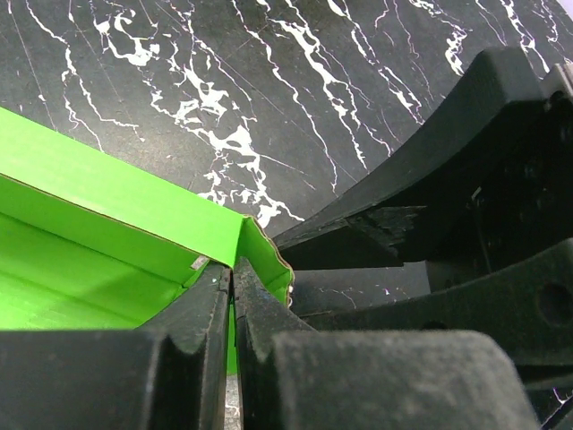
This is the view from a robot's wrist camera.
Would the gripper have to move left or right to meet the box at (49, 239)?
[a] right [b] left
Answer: [b] left
